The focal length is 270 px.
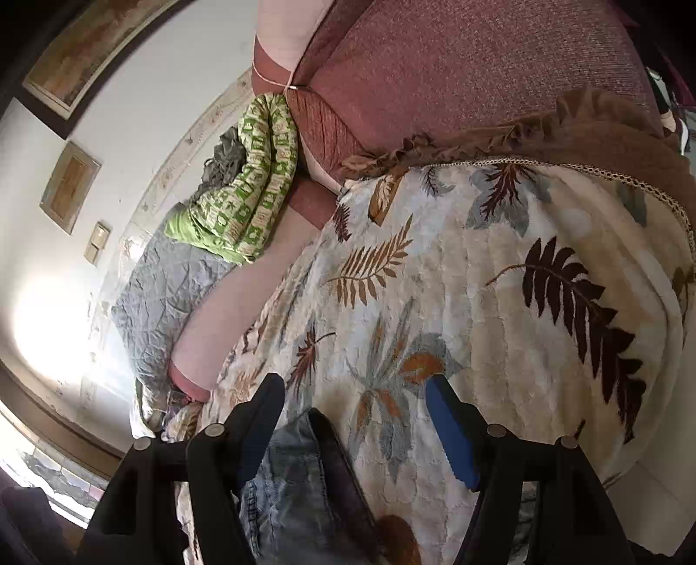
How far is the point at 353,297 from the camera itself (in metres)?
0.378

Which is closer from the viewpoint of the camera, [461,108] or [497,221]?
[497,221]

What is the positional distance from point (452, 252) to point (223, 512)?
0.284 metres

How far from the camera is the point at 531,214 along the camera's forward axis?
0.195 meters

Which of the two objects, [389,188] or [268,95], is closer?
[389,188]

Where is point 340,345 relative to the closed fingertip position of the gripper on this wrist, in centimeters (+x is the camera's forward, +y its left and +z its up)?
(20.7, 1.6, -1.3)

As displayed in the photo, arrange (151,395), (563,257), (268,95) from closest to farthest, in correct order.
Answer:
1. (563,257)
2. (268,95)
3. (151,395)

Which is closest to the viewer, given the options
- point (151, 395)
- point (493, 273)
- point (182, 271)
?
point (493, 273)

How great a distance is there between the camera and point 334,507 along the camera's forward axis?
0.181 metres

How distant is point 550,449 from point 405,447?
149mm

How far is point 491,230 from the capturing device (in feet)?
0.773

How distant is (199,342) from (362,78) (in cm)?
81.5

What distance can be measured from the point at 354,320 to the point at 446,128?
368mm

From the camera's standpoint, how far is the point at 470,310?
0.211m

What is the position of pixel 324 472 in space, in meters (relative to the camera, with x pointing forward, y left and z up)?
(0.210, 0.026, -0.151)

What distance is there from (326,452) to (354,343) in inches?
5.25

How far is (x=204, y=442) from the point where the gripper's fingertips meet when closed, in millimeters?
79

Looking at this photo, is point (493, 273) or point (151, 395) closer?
point (493, 273)

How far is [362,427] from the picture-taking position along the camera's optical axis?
23.5cm

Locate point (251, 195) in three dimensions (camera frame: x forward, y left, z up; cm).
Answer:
(55.9, 23.9, 26.1)

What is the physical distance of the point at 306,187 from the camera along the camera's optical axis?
27.34 inches

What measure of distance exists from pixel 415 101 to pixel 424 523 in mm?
576

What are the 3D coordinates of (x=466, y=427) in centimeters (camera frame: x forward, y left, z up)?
(7.5, -3.7, -4.0)

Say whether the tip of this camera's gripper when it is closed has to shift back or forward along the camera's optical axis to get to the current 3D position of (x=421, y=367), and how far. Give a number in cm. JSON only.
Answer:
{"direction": "forward", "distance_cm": 9.3}

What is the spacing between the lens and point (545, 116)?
194 millimetres

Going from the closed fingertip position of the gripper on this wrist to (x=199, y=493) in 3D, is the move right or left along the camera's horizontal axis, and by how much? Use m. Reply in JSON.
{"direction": "left", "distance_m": 0.039}

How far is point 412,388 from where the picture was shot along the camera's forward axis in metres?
0.218
